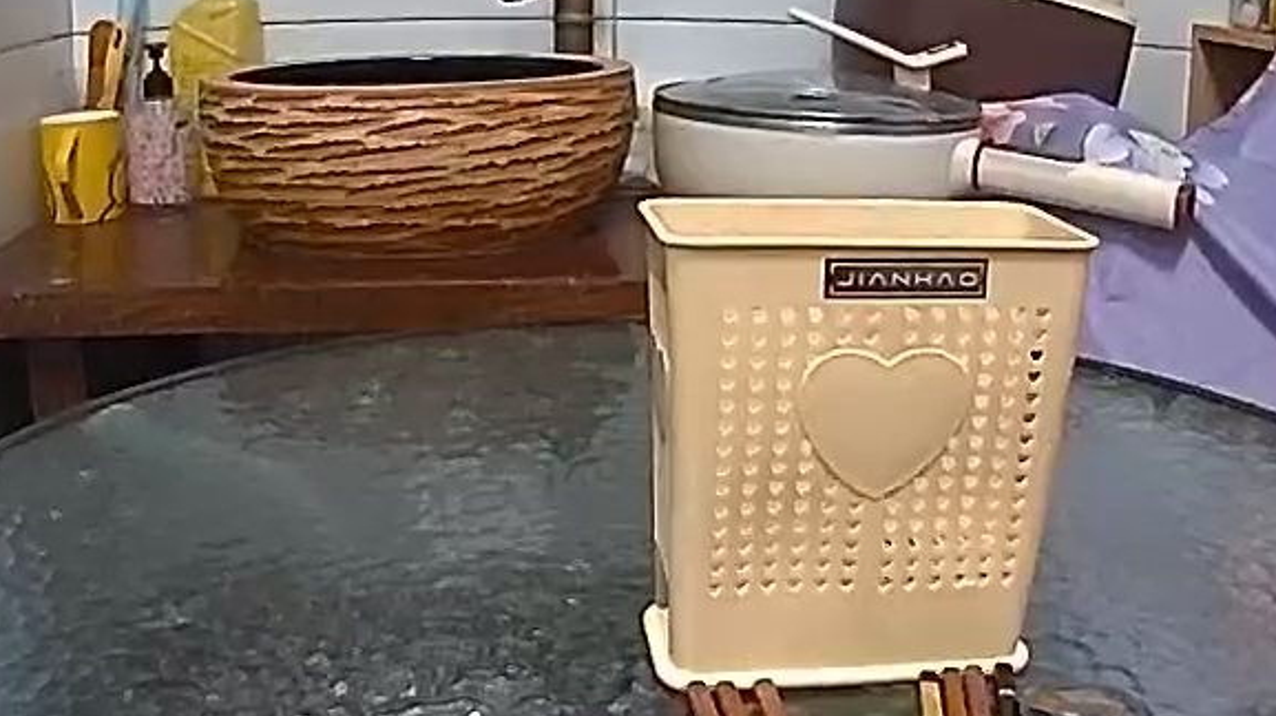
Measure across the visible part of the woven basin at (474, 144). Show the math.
Real size ≈ 34.8 cm
Edge pixels: (207, 157), (627, 149)
Apparent size = √((627 − 207)² + (157 − 149)²) = 420 px
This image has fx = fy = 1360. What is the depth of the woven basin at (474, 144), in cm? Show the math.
Distance from the camera = focal length × real size ÷ apparent size = 1360 × 34.8 ÷ 420 = 112.7 cm
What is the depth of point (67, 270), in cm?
109.1
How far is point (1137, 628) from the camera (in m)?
0.476
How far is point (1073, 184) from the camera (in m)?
0.966
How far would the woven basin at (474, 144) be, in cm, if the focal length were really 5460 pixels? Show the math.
Distance from the camera = focal length × real size ÷ apparent size = 5460 × 34.8 ÷ 420 = 452.4 cm
